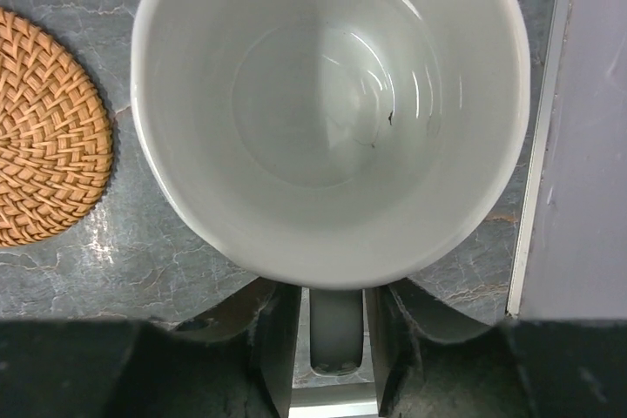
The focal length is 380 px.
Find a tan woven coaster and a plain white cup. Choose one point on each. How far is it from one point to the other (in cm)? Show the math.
Tan woven coaster: at (30, 131), depth ≈ 15.5 cm
Plain white cup: at (331, 131), depth ≈ 13.0 cm
Offset across the image ≈ 12.6 cm
Depth offset = 15.5 − 13.0 = 2.5 cm
Straight-line distance = √(offset across the image² + depth offset²) = √(12.6² + 2.5²) = 12.8 cm
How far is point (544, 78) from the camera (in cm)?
18.9
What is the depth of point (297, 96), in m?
0.126
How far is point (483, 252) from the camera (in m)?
0.208
